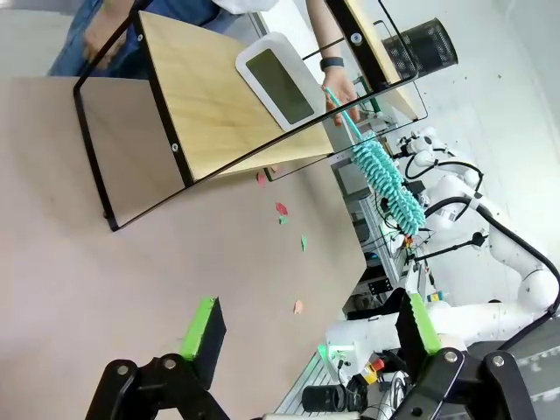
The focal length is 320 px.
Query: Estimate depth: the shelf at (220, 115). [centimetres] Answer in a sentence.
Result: In camera coordinates, the shelf at (220, 115) has a depth of 33.2 centimetres.
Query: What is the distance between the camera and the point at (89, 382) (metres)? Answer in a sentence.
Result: In this image, the depth of the point at (89, 382) is roughly 0.263 metres.
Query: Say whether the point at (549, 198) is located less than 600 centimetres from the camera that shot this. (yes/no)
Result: Yes.
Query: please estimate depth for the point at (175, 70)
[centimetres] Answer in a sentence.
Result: The point at (175, 70) lies at roughly 29.1 centimetres from the camera.
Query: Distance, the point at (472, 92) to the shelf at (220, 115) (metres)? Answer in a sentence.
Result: The distance separating the point at (472, 92) and the shelf at (220, 115) is roughly 3.601 metres.
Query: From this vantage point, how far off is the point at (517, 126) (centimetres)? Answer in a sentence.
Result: Measured from the camera, the point at (517, 126) is 273.2 centimetres away.
